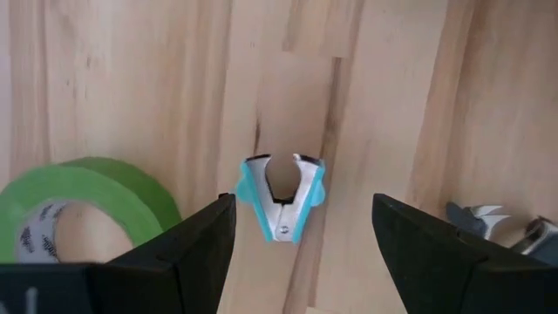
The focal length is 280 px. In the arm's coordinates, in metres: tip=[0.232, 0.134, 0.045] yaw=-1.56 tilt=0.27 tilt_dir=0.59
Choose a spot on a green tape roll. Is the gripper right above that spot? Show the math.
Green tape roll: at (78, 209)
Where the gripper would land: (312, 188)
Offset right in the image: about -0.157 m
Offset up in the image: about -0.024 m
Image right, in the arm's axes = (cos(yaw), sin(yaw)) = (cos(-1.56), sin(-1.56)) = (0.011, -1.000)
Image up, in the arm's axes = (-sin(yaw), cos(yaw)) = (1.000, 0.011)
Move = offset right * image right + offset up * image up = -0.157 * (0.011, -1.000) + (-0.024) * (1.000, 0.011) = (-0.026, 0.157) m
Goal = tip + move = (0.232, 0.134) + (-0.026, 0.157) = (0.206, 0.291) m
Length of the move = sqrt((-0.026)^2 + 0.157^2) = 0.159 m
Lined up (within 0.02 m)? 0.159 >= 0.02, so no
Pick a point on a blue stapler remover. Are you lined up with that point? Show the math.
Blue stapler remover: at (284, 223)
Where the gripper would land: (312, 188)
Offset right in the image: about -0.015 m
Offset up in the image: about -0.024 m
Image right, in the arm's axes = (cos(yaw), sin(yaw)) = (cos(-1.56), sin(-1.56)) = (0.011, -1.000)
Image up, in the arm's axes = (-sin(yaw), cos(yaw)) = (1.000, 0.011)
Move = offset right * image right + offset up * image up = -0.015 * (0.011, -1.000) + (-0.024) * (1.000, 0.011) = (-0.024, 0.015) m
Goal = tip + move = (0.232, 0.134) + (-0.024, 0.015) = (0.208, 0.149) m
Length of the move = sqrt((-0.024)^2 + 0.015^2) = 0.028 m
Lined up (within 0.02 m)? 0.028 >= 0.02, so no
